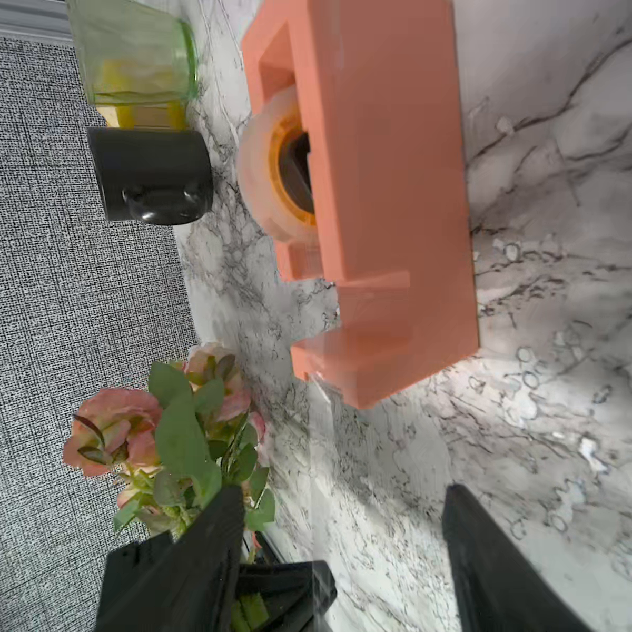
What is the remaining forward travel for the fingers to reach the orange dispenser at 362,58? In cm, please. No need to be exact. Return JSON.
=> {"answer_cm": 5}
